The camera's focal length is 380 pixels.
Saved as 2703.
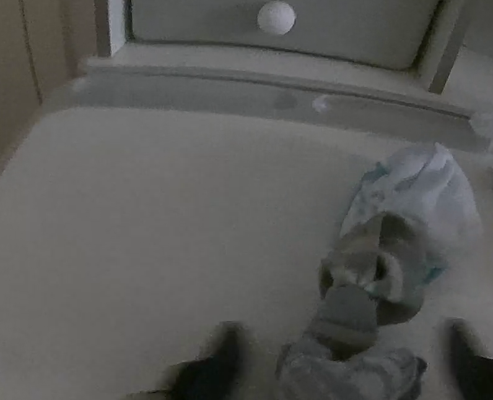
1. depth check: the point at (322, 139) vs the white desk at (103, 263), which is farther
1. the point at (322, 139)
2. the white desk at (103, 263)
1
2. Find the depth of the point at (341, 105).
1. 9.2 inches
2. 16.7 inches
1
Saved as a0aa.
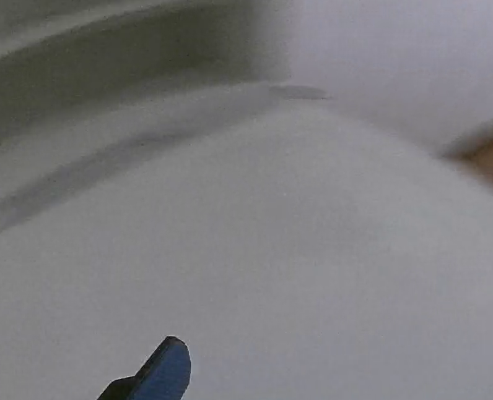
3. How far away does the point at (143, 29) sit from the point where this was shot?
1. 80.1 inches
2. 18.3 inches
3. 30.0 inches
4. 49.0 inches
2
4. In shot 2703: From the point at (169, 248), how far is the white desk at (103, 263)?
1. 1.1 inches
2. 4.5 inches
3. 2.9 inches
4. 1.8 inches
1
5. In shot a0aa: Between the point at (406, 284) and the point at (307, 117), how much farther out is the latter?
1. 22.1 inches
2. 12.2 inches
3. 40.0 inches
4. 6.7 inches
4
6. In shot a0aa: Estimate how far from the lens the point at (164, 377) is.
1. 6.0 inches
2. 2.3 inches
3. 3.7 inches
3
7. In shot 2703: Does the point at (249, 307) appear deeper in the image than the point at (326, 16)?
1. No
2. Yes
1
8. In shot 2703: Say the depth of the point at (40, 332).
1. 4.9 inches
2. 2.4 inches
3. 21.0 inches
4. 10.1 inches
1
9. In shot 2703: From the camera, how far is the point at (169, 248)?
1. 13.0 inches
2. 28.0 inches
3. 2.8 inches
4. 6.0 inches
4
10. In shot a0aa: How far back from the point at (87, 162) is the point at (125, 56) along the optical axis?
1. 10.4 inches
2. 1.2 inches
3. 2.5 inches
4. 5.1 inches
4
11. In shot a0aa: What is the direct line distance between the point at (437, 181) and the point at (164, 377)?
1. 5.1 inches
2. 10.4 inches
2
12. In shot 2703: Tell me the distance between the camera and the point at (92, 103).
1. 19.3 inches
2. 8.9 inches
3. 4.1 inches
2
